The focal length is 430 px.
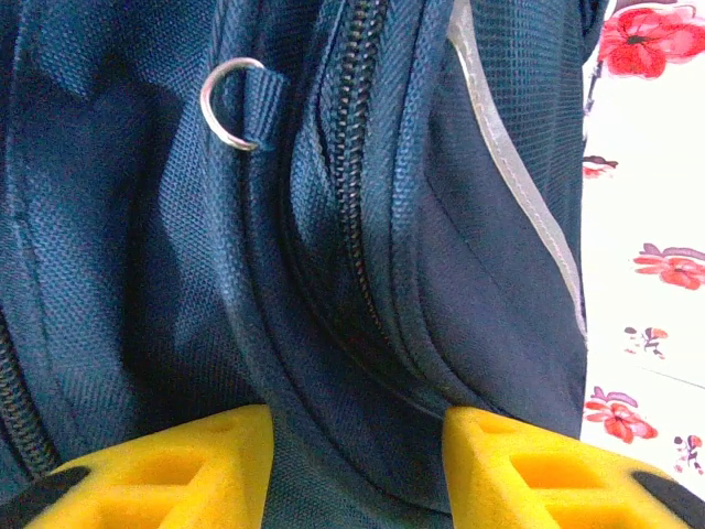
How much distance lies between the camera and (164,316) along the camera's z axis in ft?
0.28

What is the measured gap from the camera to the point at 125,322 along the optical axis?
81mm

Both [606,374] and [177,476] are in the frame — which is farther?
[606,374]

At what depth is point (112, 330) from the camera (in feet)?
0.26

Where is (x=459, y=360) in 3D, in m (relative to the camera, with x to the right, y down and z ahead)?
(0.023, 0.021, 0.092)

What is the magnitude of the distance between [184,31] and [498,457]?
0.286 ft

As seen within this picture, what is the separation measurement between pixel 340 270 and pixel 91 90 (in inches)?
2.07

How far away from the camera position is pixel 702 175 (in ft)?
1.49

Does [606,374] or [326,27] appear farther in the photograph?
[606,374]

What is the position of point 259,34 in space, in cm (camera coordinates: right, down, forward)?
(-1.5, -3.7, 6.9)

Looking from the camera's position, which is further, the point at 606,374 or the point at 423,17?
the point at 606,374

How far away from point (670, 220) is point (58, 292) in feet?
2.05

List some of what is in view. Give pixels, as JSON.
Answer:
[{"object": "metal D-ring", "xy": [234, 103]}]

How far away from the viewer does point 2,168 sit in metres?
0.07

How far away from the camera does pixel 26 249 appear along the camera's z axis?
0.07 metres

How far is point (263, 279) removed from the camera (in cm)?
7.6

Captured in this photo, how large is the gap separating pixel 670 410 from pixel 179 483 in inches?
35.92

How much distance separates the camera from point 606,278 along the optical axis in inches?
25.91
